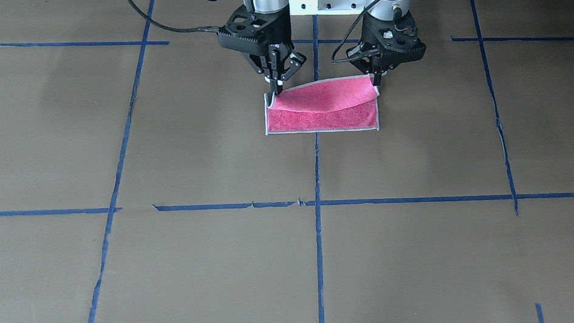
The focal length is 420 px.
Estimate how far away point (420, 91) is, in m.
0.962
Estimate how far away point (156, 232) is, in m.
0.797
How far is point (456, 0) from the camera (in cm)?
106.9
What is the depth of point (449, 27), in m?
1.024
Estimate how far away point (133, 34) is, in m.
0.976
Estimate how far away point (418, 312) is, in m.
0.756
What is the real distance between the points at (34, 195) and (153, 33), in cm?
42.6
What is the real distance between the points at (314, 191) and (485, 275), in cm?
36.5
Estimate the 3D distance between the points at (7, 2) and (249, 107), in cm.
65.7
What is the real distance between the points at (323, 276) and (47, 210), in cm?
54.9
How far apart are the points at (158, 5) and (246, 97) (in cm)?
34.2
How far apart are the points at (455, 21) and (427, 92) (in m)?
0.221
